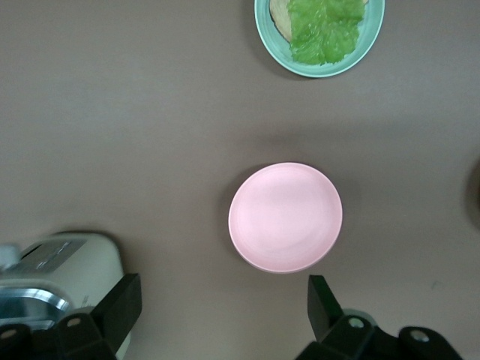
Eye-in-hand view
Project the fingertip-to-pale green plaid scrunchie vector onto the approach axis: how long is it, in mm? I can't spot any pale green plaid scrunchie.
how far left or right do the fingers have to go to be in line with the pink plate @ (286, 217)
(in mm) 90mm to the right
